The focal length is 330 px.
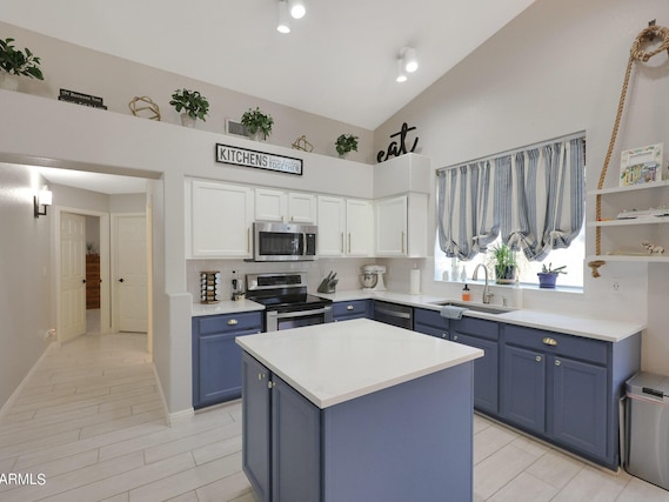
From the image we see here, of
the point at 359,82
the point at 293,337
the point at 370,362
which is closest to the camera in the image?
the point at 370,362

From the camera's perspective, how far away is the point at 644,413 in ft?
6.98

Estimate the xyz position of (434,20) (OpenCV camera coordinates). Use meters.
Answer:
(0.94, -2.17, 3.15)

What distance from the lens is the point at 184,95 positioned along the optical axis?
10.1ft

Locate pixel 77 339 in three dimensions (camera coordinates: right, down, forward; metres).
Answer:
(-4.21, 1.44, 5.51)

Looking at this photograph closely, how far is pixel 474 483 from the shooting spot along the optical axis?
7.01 ft

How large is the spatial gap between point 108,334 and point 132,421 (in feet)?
12.0

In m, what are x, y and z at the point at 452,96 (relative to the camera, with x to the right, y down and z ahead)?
(1.35, -1.76, 3.83)

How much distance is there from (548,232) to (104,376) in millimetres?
4944

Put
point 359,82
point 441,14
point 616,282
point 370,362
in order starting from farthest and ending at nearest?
point 359,82 → point 441,14 → point 616,282 → point 370,362

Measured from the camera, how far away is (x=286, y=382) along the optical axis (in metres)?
1.52

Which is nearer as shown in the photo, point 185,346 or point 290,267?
point 185,346

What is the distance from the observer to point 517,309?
10.3 ft

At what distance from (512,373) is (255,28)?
3689mm

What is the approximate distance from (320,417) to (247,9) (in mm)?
3183

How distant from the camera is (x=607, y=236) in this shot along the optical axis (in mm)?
2647

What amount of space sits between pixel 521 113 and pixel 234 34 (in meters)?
2.79

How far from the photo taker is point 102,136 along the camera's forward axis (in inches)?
106

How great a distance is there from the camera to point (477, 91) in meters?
3.58

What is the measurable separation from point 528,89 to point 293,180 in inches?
97.8

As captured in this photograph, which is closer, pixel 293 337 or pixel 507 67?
pixel 293 337

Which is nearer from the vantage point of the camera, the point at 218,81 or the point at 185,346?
the point at 185,346

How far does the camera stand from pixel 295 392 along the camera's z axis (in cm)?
145
